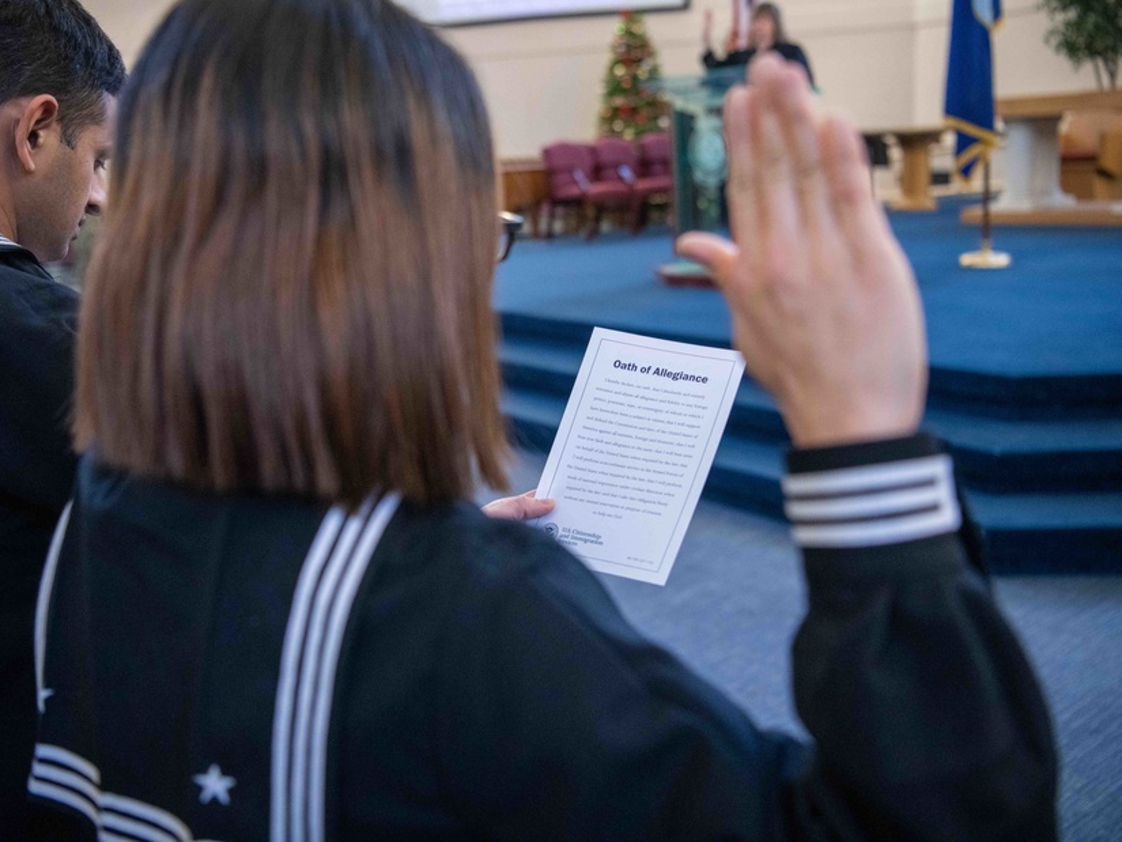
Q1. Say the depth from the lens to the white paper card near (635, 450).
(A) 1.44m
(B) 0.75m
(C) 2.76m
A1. (A)

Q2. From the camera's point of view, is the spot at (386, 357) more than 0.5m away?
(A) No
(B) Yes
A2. (B)

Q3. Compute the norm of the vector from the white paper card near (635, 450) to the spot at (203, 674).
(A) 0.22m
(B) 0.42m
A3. (B)

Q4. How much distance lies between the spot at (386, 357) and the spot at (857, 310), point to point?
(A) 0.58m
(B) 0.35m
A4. (B)

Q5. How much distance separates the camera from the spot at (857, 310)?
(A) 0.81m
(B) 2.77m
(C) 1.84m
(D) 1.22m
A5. (D)

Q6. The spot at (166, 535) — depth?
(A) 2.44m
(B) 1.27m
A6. (B)

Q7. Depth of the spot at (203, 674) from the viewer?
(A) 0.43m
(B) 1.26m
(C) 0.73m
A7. (B)

